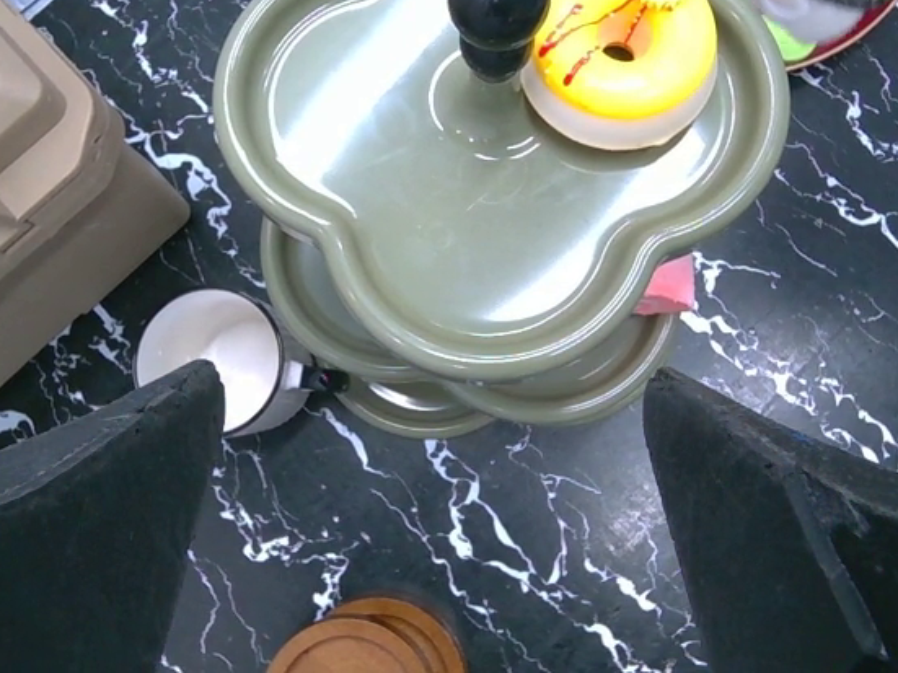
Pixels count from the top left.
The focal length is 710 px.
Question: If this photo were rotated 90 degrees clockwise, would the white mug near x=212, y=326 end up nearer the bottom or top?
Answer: Top

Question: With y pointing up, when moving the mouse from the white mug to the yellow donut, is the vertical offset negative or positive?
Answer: Positive

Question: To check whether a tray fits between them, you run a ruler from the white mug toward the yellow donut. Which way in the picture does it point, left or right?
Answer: Right

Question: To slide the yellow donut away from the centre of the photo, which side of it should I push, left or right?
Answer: Left

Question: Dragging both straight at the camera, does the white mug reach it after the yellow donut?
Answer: Yes

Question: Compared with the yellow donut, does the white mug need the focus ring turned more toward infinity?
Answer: Yes

